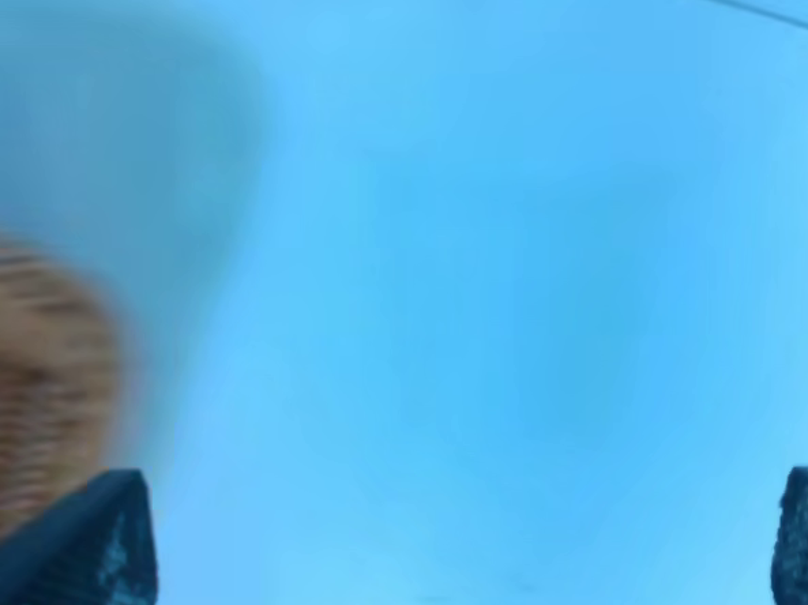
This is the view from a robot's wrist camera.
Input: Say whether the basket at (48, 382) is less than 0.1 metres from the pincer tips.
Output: no
